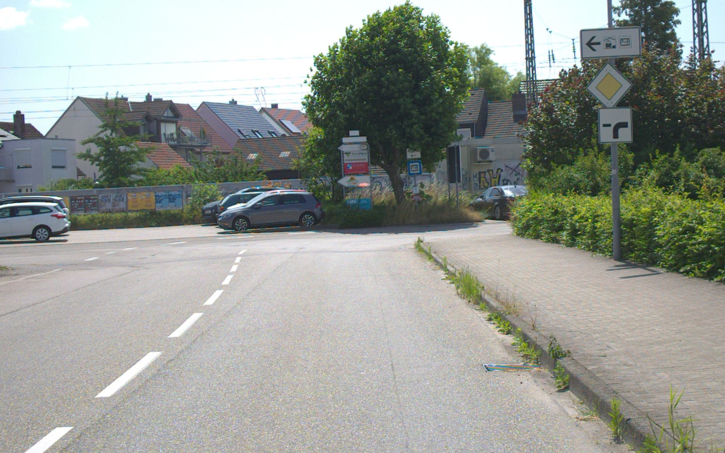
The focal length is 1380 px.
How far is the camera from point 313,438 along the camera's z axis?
28.2 ft

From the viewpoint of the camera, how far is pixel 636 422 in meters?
8.26

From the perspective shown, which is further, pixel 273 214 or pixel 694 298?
pixel 273 214

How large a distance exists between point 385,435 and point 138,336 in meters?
7.35

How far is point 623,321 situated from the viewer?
13.8 metres

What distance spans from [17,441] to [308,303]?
10201mm

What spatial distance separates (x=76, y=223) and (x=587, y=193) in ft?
85.6

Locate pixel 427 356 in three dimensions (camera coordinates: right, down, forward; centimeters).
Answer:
(61, 121, 1286)

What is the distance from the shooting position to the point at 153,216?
6294 cm

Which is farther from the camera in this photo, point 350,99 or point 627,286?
point 350,99

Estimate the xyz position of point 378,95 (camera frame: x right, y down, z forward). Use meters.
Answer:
(0.65, -5.28, 55.88)

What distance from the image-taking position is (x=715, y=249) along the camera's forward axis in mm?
17962

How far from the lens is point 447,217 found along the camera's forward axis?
5552 centimetres

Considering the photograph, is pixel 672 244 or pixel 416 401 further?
pixel 672 244

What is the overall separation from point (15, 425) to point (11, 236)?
43.9 metres

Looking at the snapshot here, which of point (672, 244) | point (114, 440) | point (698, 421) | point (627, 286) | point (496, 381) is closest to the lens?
point (698, 421)

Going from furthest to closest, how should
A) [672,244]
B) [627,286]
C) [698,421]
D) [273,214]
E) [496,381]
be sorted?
[273,214] → [672,244] → [627,286] → [496,381] → [698,421]

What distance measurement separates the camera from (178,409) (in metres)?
9.92

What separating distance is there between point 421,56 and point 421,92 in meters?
1.51

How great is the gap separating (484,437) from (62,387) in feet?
14.4

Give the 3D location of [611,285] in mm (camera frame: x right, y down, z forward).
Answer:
(3291, 775, 18137)

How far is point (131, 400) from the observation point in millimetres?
10349

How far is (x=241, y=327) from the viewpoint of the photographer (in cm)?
1597
